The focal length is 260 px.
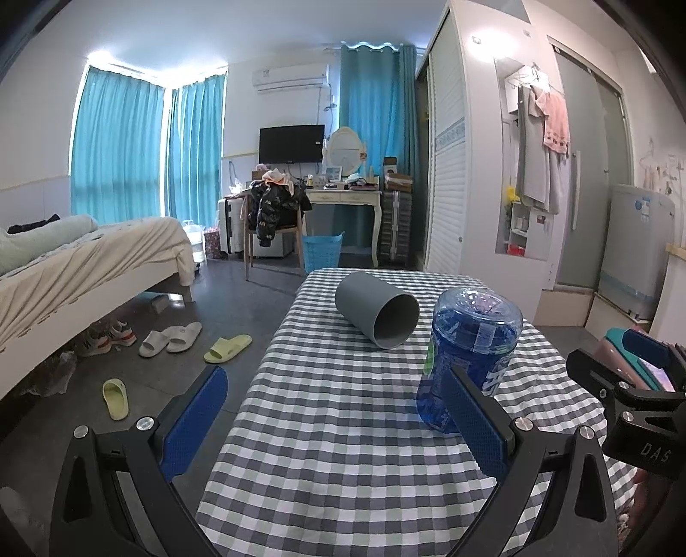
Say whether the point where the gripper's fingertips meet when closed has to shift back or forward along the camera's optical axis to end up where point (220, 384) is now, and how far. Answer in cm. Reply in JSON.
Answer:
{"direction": "back", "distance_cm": 3.0}

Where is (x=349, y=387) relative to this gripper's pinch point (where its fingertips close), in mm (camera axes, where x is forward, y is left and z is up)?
(115, -16, -57)

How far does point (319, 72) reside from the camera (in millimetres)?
2088

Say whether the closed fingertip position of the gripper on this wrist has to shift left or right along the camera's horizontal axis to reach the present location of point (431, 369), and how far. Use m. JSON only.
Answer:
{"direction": "right", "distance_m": 0.075}

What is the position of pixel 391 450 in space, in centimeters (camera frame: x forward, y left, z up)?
(17.3, -4.5, -12.1)

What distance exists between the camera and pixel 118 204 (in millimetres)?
2157

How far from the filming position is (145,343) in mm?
1044

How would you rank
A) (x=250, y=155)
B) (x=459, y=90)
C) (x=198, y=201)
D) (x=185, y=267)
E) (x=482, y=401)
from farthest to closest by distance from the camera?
1. (x=198, y=201)
2. (x=250, y=155)
3. (x=185, y=267)
4. (x=459, y=90)
5. (x=482, y=401)

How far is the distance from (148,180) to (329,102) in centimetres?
242.1

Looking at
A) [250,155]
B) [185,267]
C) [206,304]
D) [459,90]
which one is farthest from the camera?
[250,155]

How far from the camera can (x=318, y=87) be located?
2.251 meters

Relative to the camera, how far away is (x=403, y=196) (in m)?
2.205

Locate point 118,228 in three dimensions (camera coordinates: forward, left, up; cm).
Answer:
(108.2, 119.7, 36.1)

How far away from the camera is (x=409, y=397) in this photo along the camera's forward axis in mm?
230

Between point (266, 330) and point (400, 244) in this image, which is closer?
point (266, 330)

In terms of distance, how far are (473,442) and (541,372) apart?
0.266m

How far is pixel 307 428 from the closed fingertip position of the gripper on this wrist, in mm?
102

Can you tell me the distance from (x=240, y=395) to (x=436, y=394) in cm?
87.3

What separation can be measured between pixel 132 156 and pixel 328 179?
2.441 metres

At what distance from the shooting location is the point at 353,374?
263mm

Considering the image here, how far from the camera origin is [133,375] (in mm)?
877

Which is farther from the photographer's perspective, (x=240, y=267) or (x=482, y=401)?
(x=240, y=267)

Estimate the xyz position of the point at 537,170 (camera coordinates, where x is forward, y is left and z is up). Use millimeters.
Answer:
(948, -1056, 634)

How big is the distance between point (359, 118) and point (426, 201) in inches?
45.84

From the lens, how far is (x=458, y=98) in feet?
3.518

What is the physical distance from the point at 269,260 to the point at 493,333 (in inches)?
100.65

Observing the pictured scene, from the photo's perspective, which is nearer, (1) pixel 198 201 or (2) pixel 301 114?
(2) pixel 301 114
